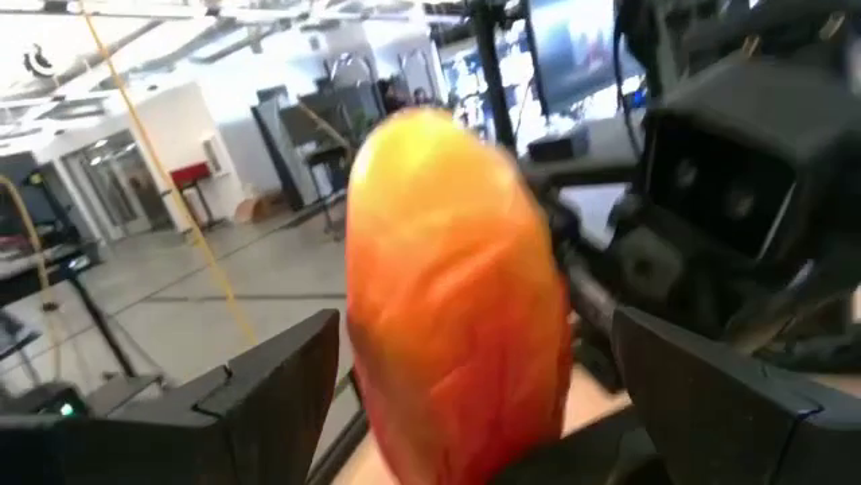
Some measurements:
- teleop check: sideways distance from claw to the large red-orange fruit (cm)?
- left by 0.5cm
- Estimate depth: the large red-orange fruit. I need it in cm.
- ~8.6cm
